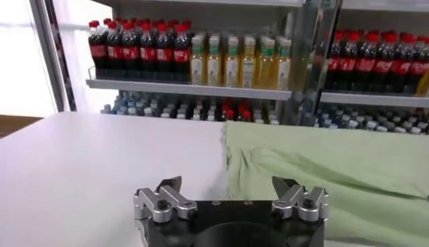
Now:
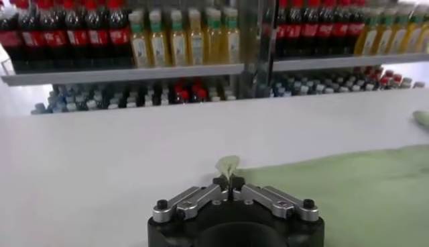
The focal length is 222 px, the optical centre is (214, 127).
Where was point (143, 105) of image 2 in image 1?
[191, 117]
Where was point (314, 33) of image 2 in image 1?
[370, 68]
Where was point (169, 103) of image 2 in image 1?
[215, 119]
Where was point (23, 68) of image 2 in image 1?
[102, 74]
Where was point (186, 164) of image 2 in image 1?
[224, 172]
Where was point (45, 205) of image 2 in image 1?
[115, 182]
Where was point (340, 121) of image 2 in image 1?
[380, 159]
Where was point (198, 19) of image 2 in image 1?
[253, 46]
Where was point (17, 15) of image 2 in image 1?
[107, 33]
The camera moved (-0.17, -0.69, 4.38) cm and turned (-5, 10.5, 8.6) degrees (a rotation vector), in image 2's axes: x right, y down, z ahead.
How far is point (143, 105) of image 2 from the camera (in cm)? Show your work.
Match in image 1: (191, 117)
Lens distortion: small
Without the rotation = (191, 117) rotated by (5, -10.5, -8.6) degrees = (146, 104)
Parallax in x = 146 - 143 = 3 px, too small to triangulate
Depth ≈ 96.4 cm
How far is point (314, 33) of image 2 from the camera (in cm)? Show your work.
Match in image 1: (370, 68)
Lens distortion: small
Without the rotation = (370, 68) rotated by (5, -10.5, -8.6) degrees = (308, 35)
Parallax in x = 308 - 314 = -6 px, too small to triangulate
Depth ≈ 90.6 cm
